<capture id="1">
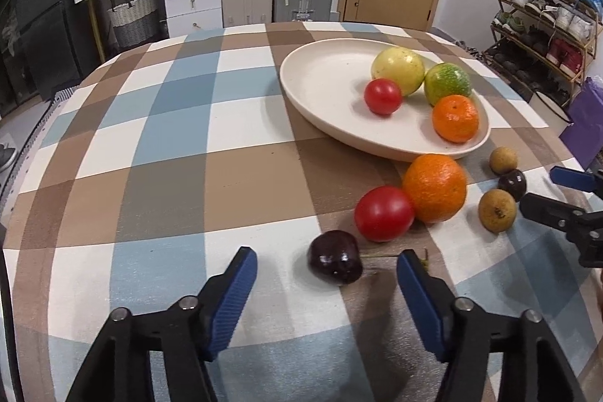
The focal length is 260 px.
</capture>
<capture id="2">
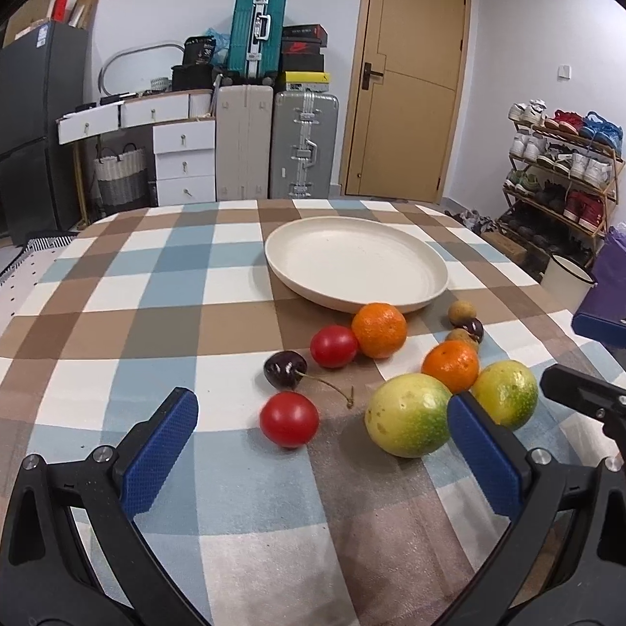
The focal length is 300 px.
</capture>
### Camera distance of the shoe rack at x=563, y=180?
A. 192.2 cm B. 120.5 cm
B

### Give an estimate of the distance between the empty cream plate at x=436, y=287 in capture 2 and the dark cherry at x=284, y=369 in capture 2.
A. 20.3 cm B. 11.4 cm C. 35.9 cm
A

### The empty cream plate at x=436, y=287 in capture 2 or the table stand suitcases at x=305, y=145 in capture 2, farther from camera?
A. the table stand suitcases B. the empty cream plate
A

